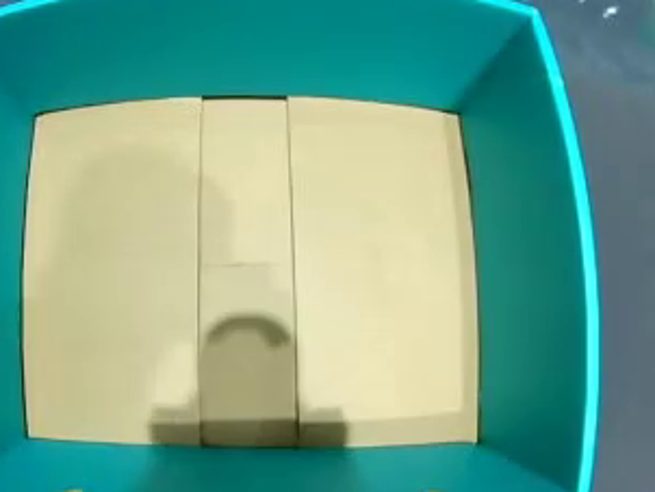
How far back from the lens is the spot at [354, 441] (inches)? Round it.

12 in

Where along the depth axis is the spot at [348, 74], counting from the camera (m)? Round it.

0.33 m

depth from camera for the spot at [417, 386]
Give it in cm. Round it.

33 cm

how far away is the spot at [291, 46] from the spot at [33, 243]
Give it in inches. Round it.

9 in

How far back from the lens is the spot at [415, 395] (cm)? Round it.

32 cm

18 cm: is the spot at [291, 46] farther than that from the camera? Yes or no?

Yes

